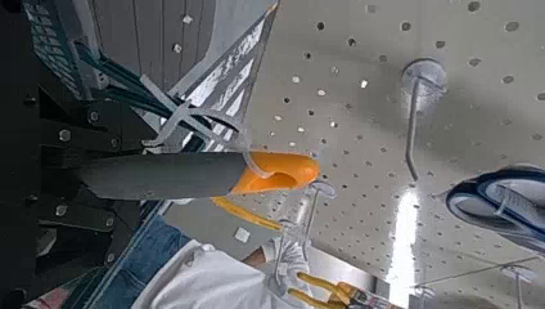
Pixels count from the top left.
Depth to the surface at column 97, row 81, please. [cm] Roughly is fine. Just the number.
24

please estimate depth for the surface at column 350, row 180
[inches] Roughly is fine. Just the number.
14

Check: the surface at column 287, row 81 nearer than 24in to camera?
yes

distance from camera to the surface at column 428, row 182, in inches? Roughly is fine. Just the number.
12

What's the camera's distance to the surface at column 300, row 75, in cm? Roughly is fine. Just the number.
27

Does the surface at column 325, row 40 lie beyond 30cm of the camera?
no

